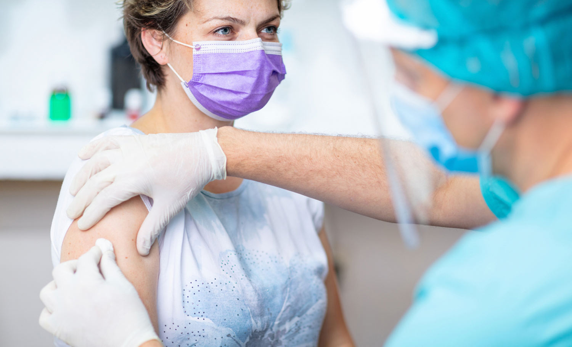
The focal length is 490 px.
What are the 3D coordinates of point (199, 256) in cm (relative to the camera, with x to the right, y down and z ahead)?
(-21, 20, 117)

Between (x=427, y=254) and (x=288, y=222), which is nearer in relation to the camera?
(x=288, y=222)

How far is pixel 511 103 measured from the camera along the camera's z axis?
652 millimetres

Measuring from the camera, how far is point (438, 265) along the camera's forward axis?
26.0 inches

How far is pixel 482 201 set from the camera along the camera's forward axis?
115 cm

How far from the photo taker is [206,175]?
1111mm

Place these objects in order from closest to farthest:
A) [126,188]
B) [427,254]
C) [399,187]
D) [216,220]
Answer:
[399,187], [126,188], [216,220], [427,254]

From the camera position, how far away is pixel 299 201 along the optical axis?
148cm

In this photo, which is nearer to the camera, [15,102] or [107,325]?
[107,325]

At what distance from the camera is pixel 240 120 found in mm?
2520

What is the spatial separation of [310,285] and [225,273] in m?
0.28

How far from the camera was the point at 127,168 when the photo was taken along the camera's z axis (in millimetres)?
1055

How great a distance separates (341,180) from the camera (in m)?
1.25

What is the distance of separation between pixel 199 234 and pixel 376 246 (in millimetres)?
1866

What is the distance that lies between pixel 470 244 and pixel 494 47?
25cm

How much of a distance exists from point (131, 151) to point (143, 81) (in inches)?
62.7

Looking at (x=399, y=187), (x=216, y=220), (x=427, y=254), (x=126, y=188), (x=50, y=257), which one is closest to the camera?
(x=399, y=187)

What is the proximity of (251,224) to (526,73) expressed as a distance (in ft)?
2.79

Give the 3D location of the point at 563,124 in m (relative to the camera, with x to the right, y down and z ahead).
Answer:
(0.36, -0.06, 0.65)

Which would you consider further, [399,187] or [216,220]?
[216,220]

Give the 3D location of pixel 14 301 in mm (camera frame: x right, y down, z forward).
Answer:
(-1301, 611, 2361)

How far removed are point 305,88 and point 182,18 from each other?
1.64m

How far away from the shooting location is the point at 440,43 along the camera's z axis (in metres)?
0.66
